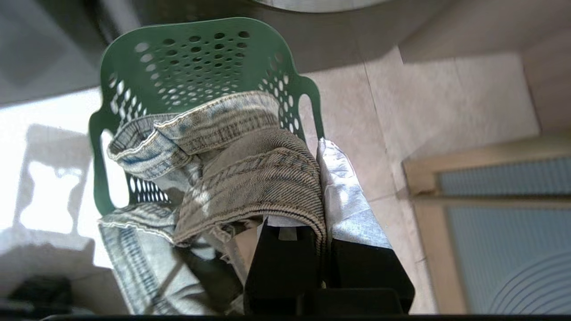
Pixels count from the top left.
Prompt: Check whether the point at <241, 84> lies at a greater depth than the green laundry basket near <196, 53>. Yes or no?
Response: Yes

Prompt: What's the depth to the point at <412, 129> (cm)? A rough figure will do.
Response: Approximately 88 cm

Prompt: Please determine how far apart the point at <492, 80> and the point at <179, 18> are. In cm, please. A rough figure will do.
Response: Approximately 104 cm

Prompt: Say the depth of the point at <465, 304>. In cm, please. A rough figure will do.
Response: Approximately 72 cm

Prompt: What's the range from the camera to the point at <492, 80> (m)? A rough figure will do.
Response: Approximately 0.99 m

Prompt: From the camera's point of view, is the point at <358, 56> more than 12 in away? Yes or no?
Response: Yes

